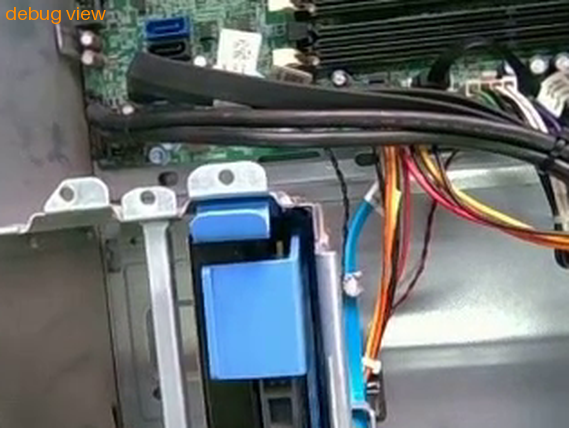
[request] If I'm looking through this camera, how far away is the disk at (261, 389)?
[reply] 6.3 in
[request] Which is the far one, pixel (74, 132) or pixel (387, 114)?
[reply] pixel (74, 132)
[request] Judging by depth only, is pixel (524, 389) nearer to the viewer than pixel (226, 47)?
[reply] nope
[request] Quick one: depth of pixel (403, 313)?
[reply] 12.2 in
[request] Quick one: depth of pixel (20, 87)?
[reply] 9.8 in
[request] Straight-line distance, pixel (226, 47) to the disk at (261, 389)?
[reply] 4.6 in
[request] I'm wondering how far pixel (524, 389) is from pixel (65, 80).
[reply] 9.1 in
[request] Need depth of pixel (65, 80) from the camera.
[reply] 11.3 in
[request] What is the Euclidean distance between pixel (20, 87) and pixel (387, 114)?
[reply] 4.9 in
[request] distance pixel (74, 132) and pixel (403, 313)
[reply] 6.2 in
